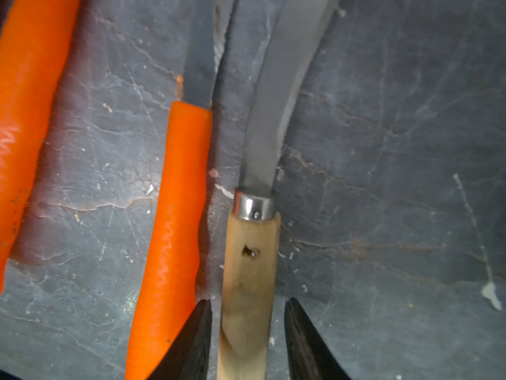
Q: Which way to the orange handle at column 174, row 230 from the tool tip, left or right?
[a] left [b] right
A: a
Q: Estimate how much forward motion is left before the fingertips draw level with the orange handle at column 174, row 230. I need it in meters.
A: 0.006 meters
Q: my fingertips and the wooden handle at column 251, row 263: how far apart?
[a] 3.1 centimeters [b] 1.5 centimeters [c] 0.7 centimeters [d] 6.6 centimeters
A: a
